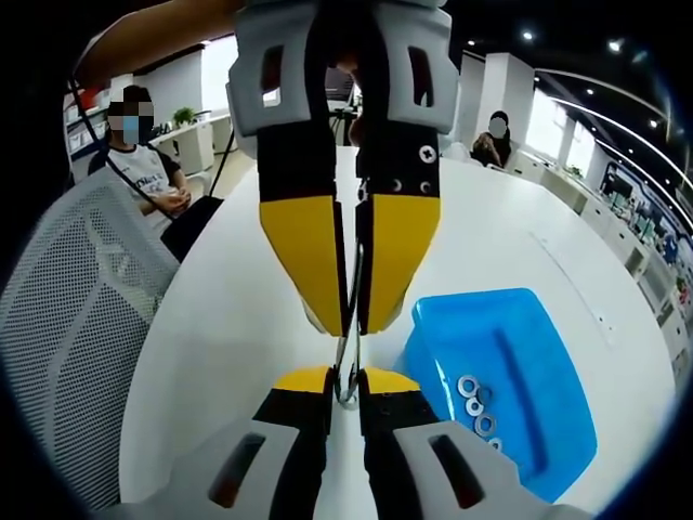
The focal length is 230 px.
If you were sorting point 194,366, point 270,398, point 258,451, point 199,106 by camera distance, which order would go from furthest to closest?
point 199,106
point 194,366
point 270,398
point 258,451

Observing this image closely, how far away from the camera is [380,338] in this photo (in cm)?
17.8

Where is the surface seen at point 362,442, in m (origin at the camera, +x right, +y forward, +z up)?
(0.008, 0.115, -0.114)

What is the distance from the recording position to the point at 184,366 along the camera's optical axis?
13.6cm

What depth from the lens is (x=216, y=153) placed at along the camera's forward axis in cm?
327.5

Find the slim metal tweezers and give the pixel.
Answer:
[347,351]

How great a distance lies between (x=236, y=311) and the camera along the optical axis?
0.607 feet

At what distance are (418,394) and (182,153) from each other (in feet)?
12.263

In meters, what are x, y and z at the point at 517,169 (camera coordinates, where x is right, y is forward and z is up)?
(2.638, 2.661, 1.500)

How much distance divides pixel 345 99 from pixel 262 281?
75.9 cm

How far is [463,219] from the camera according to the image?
34.3 centimetres

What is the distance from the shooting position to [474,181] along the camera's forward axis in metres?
0.527

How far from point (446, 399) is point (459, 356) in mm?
76

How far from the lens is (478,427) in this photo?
0.374 ft

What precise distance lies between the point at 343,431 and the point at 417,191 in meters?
0.144

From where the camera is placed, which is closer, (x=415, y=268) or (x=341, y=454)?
(x=415, y=268)

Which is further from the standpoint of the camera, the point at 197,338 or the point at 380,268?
the point at 197,338

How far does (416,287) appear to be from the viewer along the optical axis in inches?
8.77
